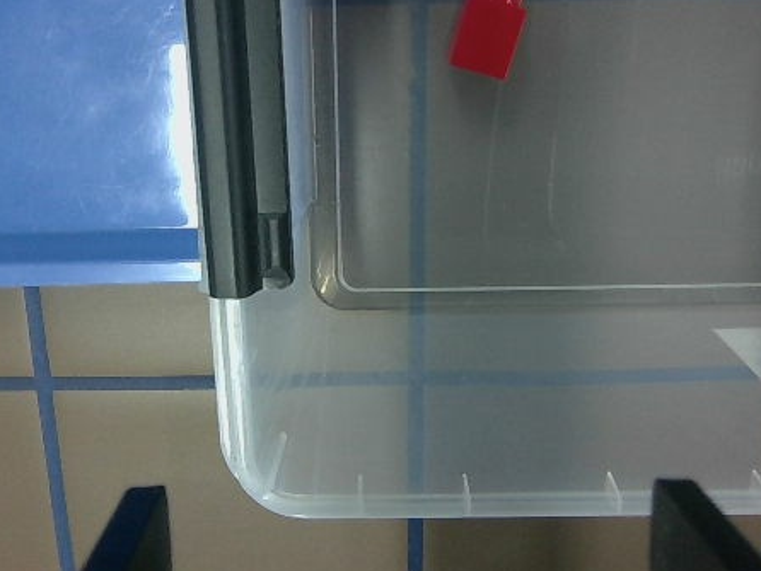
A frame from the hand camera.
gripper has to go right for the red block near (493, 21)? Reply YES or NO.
YES
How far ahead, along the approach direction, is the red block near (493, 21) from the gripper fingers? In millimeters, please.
255
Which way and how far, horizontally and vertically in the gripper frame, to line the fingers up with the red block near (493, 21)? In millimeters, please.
right 61; up 128
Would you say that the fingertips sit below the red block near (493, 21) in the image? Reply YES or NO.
YES
